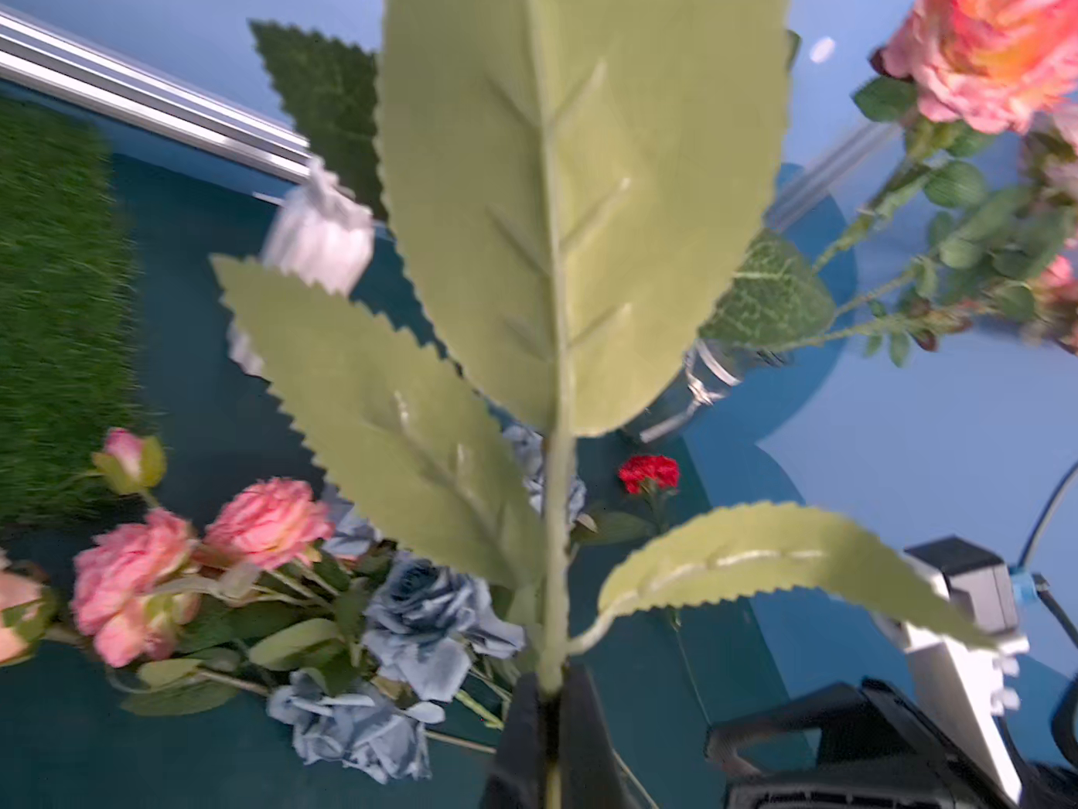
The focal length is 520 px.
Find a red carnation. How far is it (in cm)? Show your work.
Position in the image: (648, 472)
Edge pixels: (620, 477), (678, 468)
Size in pixels = √((678 − 620)² + (477 − 468)²) = 59 px
Actual size ≈ 6.8 cm
Depth = focal length × actual size ÷ size in pixels = 520 × 6.8 ÷ 59 = 59.9 cm
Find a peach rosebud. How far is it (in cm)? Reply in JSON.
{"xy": [988, 43], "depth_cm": 25.6}
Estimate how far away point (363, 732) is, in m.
0.269
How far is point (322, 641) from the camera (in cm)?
29.4
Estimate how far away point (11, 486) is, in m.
0.274
